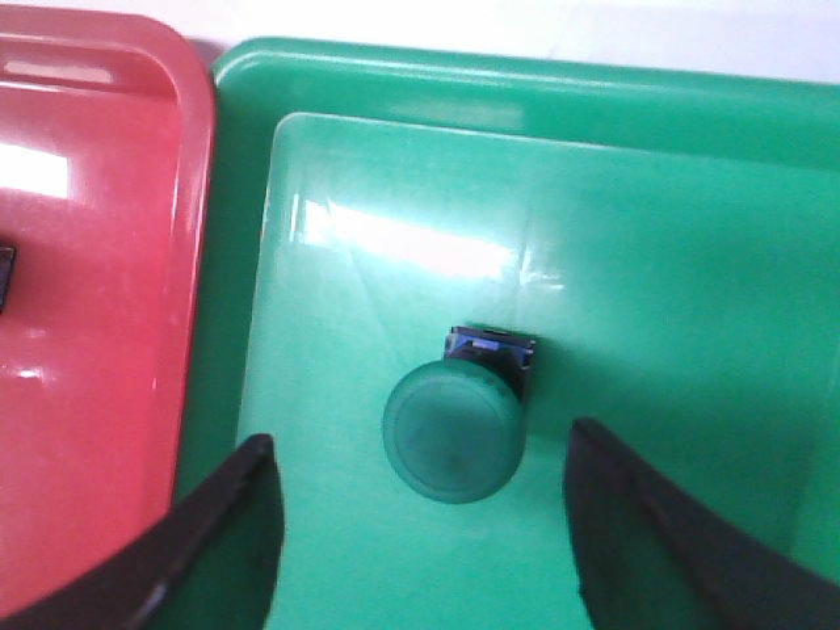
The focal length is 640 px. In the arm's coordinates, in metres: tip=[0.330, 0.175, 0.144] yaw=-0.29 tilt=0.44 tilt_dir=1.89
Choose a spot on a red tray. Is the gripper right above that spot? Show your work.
Red tray: pixel (106, 95)
Where the gripper would land: (483, 421)
Gap right in the image ≈ -0.166 m
Gap up in the image ≈ 0.120 m
Image right, in the arm's axes = (cos(yaw), sin(yaw)) = (cos(-0.29), sin(-0.29)) = (0.958, -0.286)
Image up, in the arm's axes = (-sin(yaw), cos(yaw)) = (0.286, 0.958)
Move = gap right · image right + gap up · image up = -0.166 · (0.958, -0.286) + 0.120 · (0.286, 0.958) = (-0.125, 0.162) m
New position = tip + move = (0.330, 0.175) + (-0.125, 0.162) = (0.205, 0.337) m
Length of the move = √((-0.125)² + 0.162²) = 0.205 m
Lined up (within 0.02 m)? 0.205 ≥ 0.02, so no
